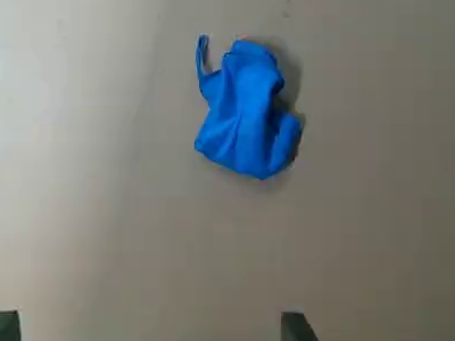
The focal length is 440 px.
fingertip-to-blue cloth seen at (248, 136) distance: 14.5 inches
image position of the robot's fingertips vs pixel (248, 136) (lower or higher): lower
